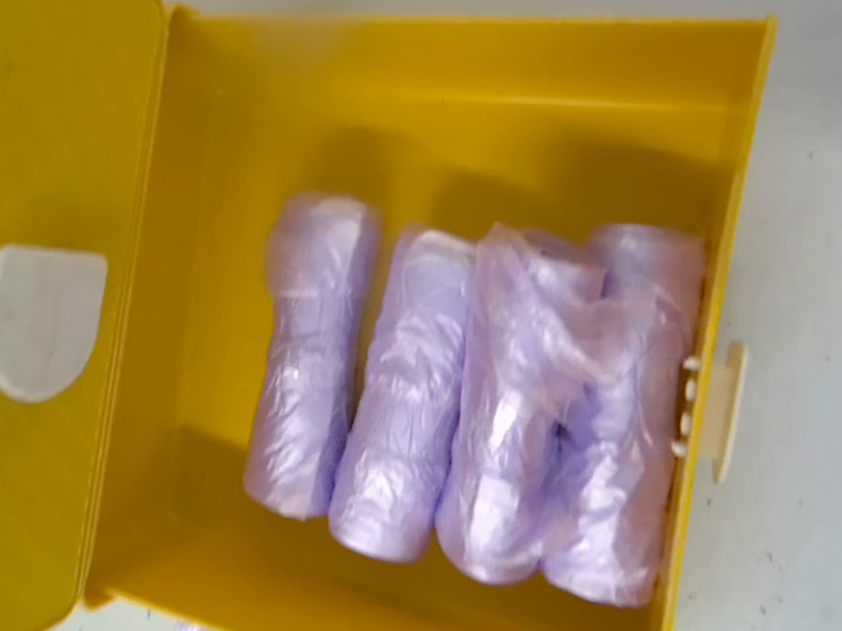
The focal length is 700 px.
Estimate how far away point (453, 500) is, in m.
0.220
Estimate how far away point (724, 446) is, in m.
0.224
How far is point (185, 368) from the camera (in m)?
0.294
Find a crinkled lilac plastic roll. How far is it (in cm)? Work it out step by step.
Location: (326, 231)
Edge pixels: (267, 349), (354, 363)
Apparent size = sqrt((354 - 267)^2 + (363 - 349)^2) = 88 px
Physical size ≈ 3.0 cm
Distance from the camera = focal length * physical size / apparent size = 700 * 3.0 / 88 = 23.9 cm
